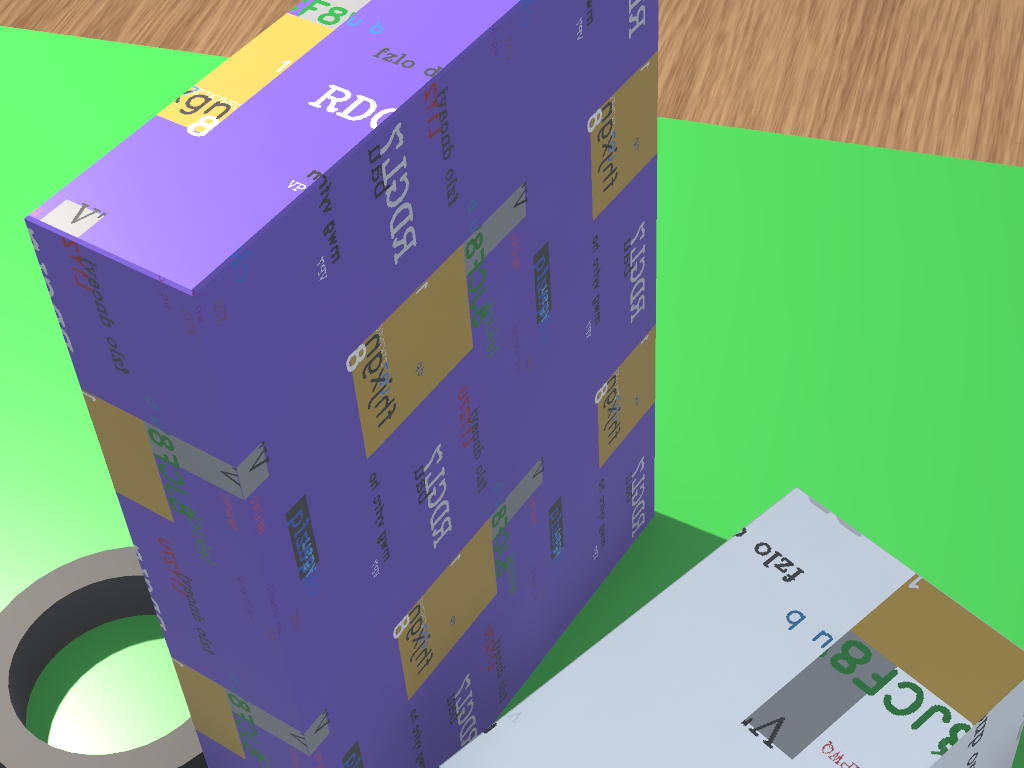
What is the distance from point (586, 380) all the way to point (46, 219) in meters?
0.22

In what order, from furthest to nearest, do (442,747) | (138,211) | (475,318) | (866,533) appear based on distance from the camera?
(866,533) → (442,747) → (475,318) → (138,211)

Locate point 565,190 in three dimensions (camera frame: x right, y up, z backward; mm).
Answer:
(15, 56, -492)

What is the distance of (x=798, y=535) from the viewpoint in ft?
1.88

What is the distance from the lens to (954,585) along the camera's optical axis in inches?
24.93

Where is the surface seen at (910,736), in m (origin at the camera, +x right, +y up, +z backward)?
(0.120, -0.106, -0.516)

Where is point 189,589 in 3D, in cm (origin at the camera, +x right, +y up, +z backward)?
(-8.7, -5.6, -46.3)

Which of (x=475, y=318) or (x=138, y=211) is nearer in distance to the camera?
(x=138, y=211)

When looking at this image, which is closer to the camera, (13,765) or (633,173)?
(633,173)

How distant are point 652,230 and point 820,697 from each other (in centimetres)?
15.8

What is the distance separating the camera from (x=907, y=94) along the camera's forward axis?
196.7 cm

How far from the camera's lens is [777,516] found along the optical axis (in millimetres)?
578

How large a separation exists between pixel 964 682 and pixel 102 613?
0.31 metres

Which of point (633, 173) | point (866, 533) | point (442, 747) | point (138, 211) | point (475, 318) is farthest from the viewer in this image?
point (866, 533)

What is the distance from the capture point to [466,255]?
1.498 ft

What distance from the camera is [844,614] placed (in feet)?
1.80

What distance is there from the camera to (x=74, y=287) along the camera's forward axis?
39.0cm

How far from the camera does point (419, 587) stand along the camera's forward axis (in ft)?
1.67

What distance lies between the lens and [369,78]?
0.41 metres

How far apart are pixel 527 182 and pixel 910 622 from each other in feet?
0.64

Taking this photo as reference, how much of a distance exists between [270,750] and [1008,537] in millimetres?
301

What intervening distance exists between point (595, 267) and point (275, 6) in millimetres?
1727
